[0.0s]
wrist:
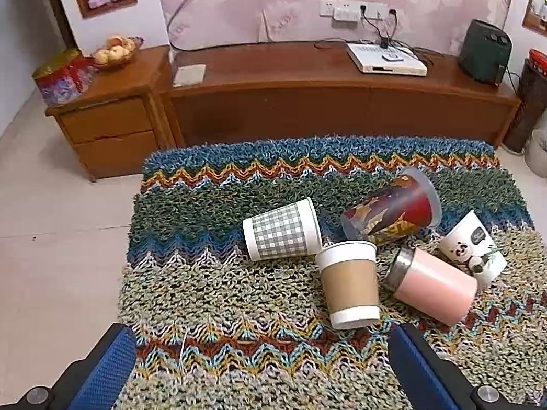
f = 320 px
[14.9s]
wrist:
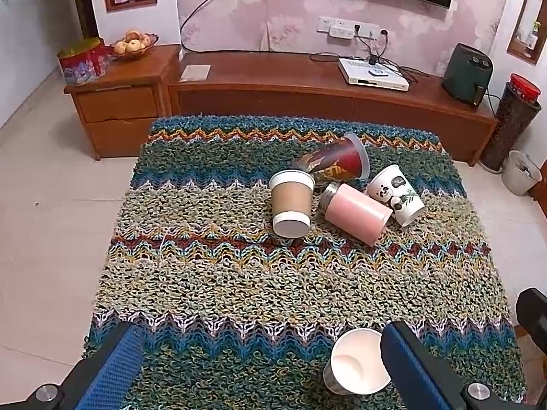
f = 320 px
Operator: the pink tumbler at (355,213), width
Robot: around 0.064 m
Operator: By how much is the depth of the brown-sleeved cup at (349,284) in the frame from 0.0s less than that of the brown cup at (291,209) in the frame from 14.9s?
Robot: 0.129 m
